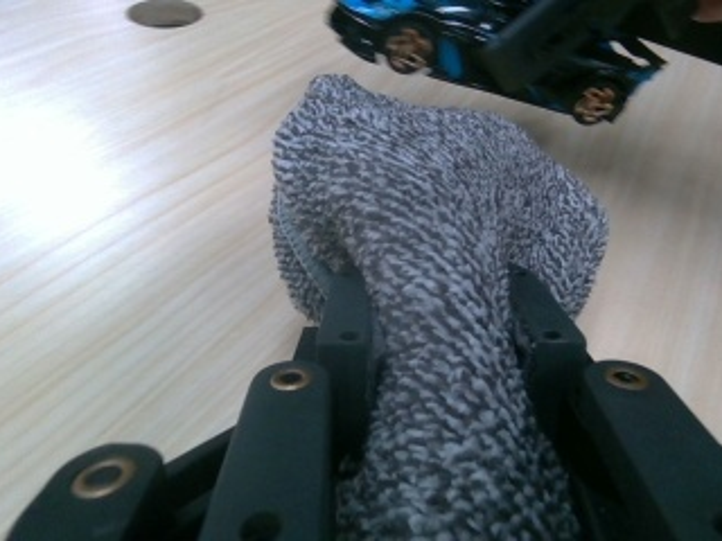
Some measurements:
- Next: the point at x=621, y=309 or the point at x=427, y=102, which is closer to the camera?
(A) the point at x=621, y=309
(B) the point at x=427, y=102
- (A)
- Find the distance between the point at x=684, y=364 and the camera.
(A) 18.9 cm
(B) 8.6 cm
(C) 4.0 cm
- (A)
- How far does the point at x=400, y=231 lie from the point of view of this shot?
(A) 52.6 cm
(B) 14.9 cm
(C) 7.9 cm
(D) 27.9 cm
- (C)
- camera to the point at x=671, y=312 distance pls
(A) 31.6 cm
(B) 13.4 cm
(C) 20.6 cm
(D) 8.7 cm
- (C)
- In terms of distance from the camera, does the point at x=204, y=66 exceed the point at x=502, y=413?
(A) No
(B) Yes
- (B)
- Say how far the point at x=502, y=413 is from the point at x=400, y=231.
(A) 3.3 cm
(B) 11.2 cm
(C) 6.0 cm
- (A)
